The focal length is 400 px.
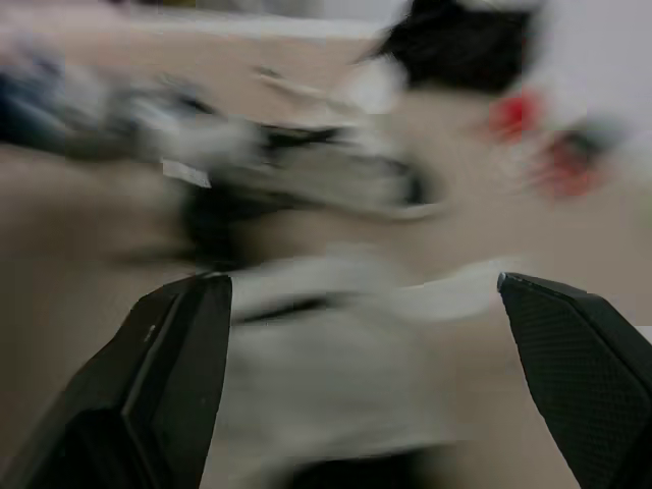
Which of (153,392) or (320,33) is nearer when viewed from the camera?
(153,392)

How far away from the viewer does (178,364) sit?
0.210ft

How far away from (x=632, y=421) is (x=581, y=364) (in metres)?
0.012

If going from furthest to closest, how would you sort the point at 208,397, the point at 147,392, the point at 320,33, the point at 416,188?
1. the point at 320,33
2. the point at 416,188
3. the point at 208,397
4. the point at 147,392

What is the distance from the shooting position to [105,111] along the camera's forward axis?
0.927ft

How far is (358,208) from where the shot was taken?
14.46 inches

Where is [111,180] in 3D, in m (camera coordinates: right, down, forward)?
(-0.189, -0.059, 0.350)

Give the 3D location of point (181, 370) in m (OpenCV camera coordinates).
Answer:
(-0.024, 0.020, 0.065)

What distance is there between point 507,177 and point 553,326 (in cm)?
44.7

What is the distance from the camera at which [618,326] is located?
6.9 cm

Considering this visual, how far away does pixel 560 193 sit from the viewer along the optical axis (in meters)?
0.479

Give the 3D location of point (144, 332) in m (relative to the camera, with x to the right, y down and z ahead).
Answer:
(-0.030, 0.014, 0.066)

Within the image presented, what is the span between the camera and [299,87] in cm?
55.7

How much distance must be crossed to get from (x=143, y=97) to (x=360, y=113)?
0.233 m

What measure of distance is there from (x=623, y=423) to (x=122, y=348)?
3.10 inches

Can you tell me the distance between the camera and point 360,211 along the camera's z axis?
1.215 ft

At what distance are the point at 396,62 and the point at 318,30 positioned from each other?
0.826ft

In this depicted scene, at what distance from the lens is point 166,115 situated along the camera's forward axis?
24.8 cm

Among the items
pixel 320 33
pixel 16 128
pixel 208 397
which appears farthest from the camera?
pixel 320 33

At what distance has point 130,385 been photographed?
56 millimetres

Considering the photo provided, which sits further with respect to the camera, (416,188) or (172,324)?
(416,188)

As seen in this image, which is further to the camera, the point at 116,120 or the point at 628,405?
the point at 116,120

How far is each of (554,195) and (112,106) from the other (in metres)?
0.470
